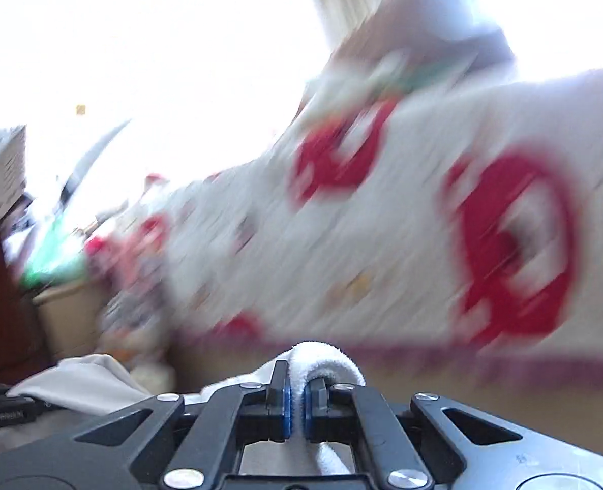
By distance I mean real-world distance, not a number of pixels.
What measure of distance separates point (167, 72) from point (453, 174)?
146.2 cm

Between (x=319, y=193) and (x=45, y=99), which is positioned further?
(x=45, y=99)

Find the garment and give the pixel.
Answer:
(81, 383)

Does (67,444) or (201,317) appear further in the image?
(201,317)

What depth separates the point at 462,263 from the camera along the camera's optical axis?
18.63 inches

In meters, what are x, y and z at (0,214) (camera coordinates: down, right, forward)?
(-0.073, -0.540, 0.533)

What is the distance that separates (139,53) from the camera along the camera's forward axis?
142.7 cm

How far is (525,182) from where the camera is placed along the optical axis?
1.363 ft

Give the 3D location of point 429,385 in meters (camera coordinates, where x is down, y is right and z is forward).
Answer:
(0.210, 0.198, 0.533)

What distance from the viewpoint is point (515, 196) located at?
424 mm

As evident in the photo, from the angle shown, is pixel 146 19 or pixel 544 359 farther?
pixel 146 19

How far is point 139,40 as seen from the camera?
1.430 m

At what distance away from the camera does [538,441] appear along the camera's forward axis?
59mm

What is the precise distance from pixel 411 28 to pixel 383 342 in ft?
2.148

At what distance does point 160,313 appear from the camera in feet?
3.169

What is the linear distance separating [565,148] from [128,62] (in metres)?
1.601

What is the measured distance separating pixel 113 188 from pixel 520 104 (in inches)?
49.39

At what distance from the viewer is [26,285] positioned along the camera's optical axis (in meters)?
0.841
